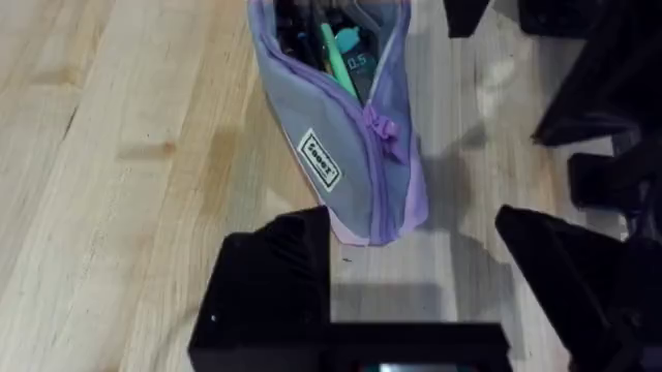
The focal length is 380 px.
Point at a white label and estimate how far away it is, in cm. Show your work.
Location: (318, 160)
Edges: (303, 137), (336, 183)
Apparent size = √((336 - 303)² + (183 - 137)²) = 57 px
Real size ≈ 3.9 cm
Depth = focal length × real size / apparent size = 380 × 3.9 / 57 = 26.0 cm
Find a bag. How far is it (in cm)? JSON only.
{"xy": [347, 145], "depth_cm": 22.1}
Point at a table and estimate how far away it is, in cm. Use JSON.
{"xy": [114, 177], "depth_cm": 29.2}
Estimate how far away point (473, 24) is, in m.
0.193
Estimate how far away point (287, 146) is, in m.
0.306
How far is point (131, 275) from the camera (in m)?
0.268
